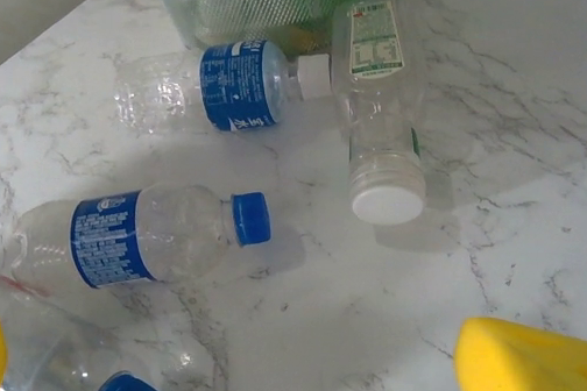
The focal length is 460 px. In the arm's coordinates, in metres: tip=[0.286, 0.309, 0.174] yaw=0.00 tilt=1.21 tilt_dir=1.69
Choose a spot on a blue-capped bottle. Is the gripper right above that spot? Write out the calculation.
Blue-capped bottle: at (146, 236)
Where the gripper would land: below the picture
Offset right in the picture ≈ -0.081 m
Offset up in the picture ≈ 0.109 m
Picture right, in the arm's axes = (cos(yaw), sin(yaw)) = (cos(0.00), sin(0.00)) = (1.000, 0.000)
Picture up, in the arm's axes = (-sin(yaw), cos(yaw)) = (0.000, 1.000)
Move = offset right · picture right + offset up · picture up = -0.081 · (1.000, 0.000) + 0.109 · (0.000, 1.000) = (-0.081, 0.109) m
New position = tip + move = (0.286, 0.309) + (-0.081, 0.109) = (0.205, 0.418) m
Distance to move = √((-0.081)² + 0.109²) = 0.136 m
Lined up (within 0.02 m)? 0.136 ≥ 0.02, so no
